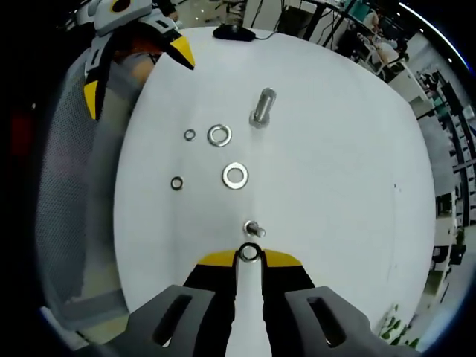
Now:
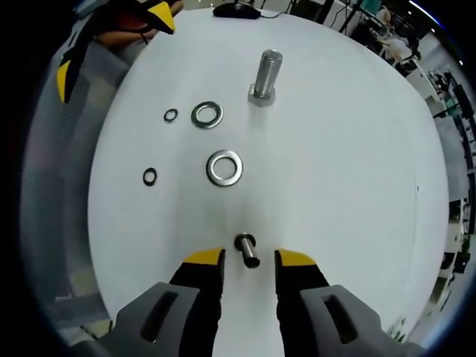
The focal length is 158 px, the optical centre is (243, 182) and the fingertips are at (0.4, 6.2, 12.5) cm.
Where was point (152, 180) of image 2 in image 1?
[179, 186]
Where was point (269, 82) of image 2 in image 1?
[266, 111]
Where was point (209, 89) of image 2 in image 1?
[217, 113]
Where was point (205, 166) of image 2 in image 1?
[221, 174]
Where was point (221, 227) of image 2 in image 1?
[233, 226]
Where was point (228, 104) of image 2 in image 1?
[234, 125]
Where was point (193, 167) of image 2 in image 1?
[211, 176]
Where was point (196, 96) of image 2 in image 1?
[208, 118]
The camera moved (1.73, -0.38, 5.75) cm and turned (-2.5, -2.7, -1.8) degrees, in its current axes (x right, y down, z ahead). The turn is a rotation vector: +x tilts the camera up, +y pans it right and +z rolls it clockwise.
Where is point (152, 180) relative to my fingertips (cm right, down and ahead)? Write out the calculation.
Match in image 1: (179, 186)
Lens distortion: too large to triangulate
Depth by eye: about 14.6 cm
Right of the camera: about -9.6 cm
Down from the camera: about -0.2 cm
From the fingertips = (right, down, depth) - fingertips = (-9.6, -0.2, 14.6) - (0.4, 6.2, 12.5) = (-10.0, -6.4, 2.1) cm
Would the fingertips close on that exact spot? no
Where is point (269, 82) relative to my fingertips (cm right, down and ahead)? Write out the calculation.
Match in image 1: (266, 111)
Lens distortion: too large to triangulate
Depth by eye: about 13.3 cm
Right of the camera: about 2.6 cm
Down from the camera: about -9.9 cm
From the fingertips = (right, down, depth) - fingertips = (2.6, -9.9, 13.3) - (0.4, 6.2, 12.5) = (2.2, -16.1, 0.8) cm
Would the fingertips close on that exact spot? no
